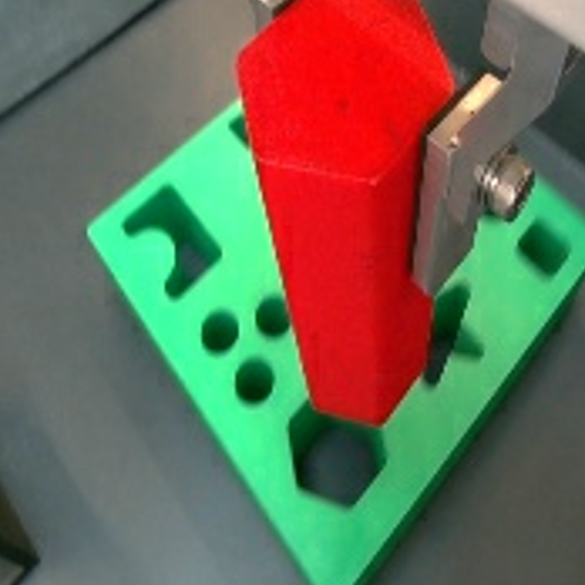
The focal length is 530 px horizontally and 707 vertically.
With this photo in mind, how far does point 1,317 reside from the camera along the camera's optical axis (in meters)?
0.376

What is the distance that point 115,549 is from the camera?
0.998 ft

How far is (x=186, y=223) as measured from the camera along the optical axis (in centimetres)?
36.8

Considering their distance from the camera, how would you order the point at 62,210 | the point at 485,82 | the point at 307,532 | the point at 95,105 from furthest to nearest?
1. the point at 95,105
2. the point at 62,210
3. the point at 307,532
4. the point at 485,82

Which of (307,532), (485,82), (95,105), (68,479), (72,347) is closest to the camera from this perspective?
(485,82)

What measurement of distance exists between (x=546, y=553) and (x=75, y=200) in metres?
0.372

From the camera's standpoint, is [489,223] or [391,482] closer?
[391,482]

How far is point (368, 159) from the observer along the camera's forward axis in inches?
3.89

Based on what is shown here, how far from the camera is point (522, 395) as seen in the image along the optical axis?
0.318 m

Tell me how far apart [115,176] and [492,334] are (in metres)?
0.296

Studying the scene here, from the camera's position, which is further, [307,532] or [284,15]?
[307,532]

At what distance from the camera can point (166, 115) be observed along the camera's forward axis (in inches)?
17.48

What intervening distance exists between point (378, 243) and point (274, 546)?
22.1 centimetres

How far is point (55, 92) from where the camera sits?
467 mm

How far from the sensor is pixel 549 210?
313mm

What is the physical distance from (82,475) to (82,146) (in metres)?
0.210

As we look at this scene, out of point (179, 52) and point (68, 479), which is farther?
point (179, 52)

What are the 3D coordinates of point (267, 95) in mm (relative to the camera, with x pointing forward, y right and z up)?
(109, -5, 30)

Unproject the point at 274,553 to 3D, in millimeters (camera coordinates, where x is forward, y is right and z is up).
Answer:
(295, -10, -110)

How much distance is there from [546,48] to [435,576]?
245 mm

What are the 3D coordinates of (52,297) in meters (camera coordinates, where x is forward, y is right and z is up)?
(0.379, -0.166, -0.003)

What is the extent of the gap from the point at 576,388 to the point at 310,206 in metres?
0.280

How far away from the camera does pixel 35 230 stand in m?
0.406
